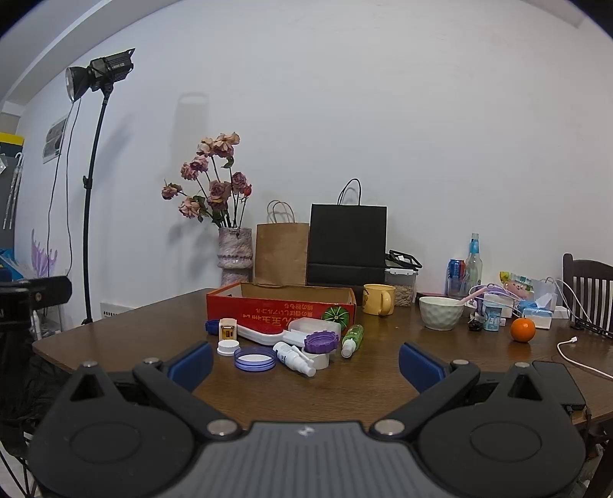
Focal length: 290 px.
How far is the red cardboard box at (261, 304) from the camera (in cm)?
63.3
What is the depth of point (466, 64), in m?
0.833
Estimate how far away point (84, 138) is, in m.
1.243
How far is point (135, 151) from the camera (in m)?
1.170
